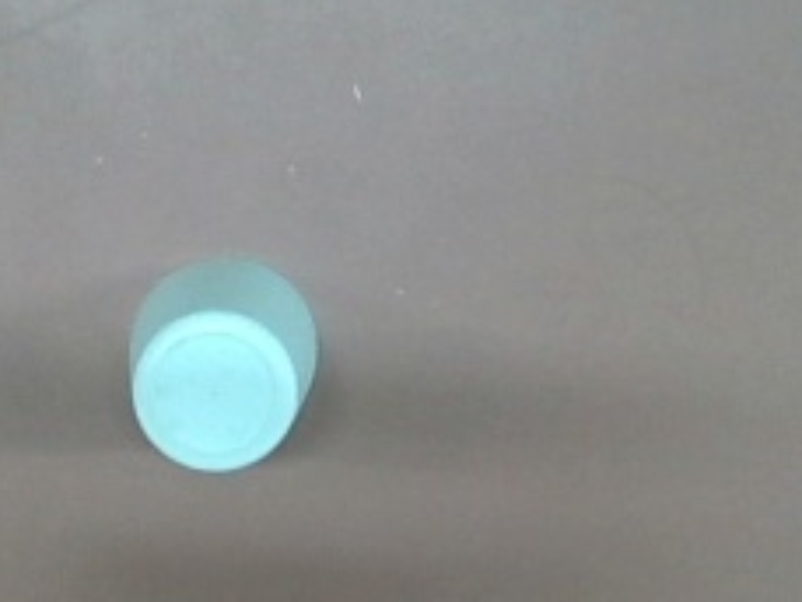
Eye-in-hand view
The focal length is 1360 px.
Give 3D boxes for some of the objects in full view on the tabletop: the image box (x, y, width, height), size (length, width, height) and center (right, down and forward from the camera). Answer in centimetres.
- light blue cup: [130, 259, 189, 213]; [6.4, 6.4, 8.5]; [-6.3, 2.0, 49.7] cm

